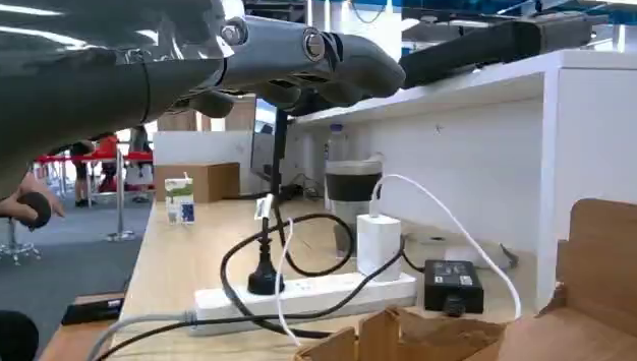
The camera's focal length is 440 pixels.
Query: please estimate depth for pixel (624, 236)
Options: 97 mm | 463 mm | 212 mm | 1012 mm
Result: 212 mm
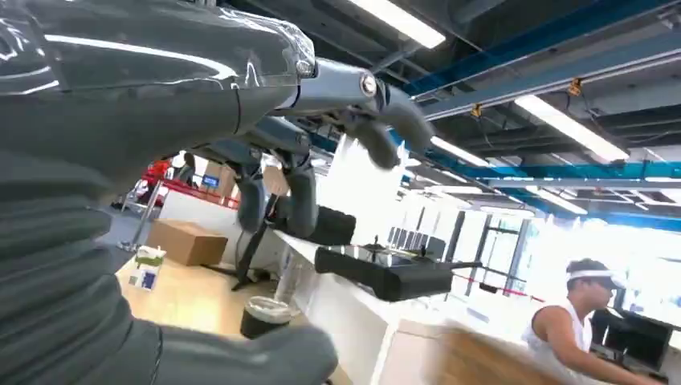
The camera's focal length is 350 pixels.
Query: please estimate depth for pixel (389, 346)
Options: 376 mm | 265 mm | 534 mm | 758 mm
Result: 376 mm
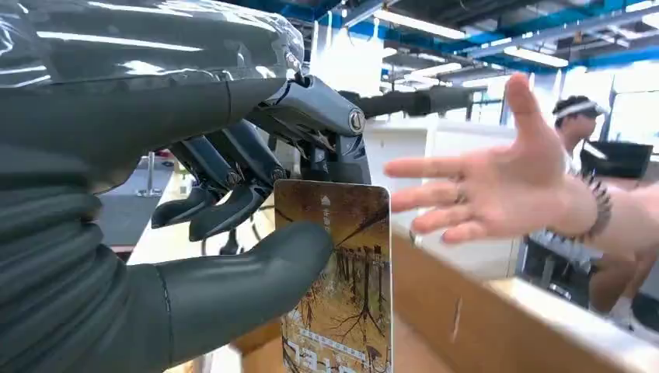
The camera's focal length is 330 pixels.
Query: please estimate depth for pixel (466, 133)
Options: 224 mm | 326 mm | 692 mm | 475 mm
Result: 475 mm
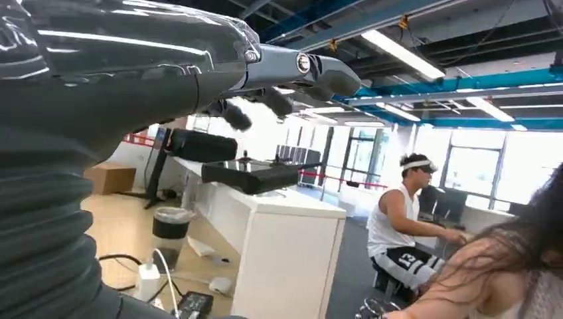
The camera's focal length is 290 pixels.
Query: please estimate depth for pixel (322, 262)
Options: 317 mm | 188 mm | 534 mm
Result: 534 mm
